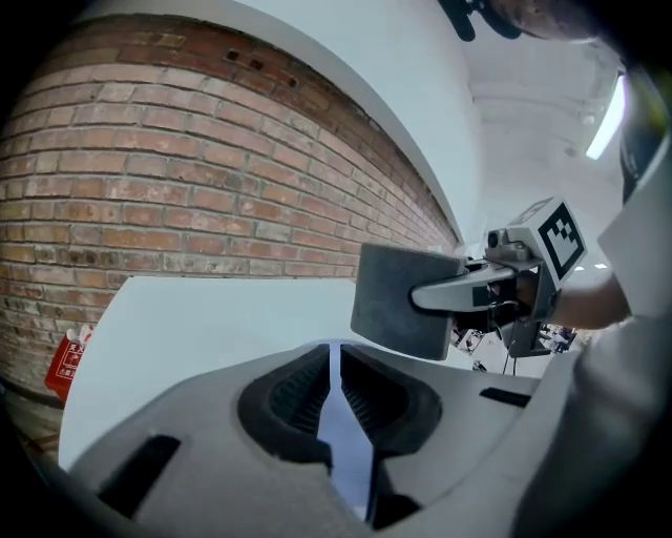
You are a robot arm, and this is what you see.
**I want to know how far the spot at pixel (295,187) is from the camera. Answer in mm. Number only.**
458

**I want to know how far the spot at pixel (379,329) is from the camera. Answer in mm. Number only.**
180

**I want to know how far the spot at pixel (391,252) is from the camera. Answer in mm. Number only.**
164

**I want to know how far the spot at pixel (443,141) is from the camera. Answer in mm. Number only.**
668

**I want to know how far the spot at pixel (263,332) is from the camera. Answer in mm. Number only.**
291

